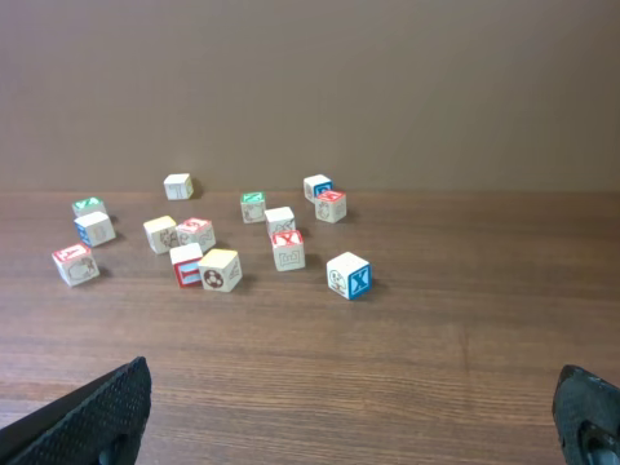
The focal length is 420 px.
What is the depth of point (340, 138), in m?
0.600
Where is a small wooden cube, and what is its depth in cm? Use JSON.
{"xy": [74, 258], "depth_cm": 43.6}
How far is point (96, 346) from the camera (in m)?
0.357
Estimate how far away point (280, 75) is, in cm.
56.3
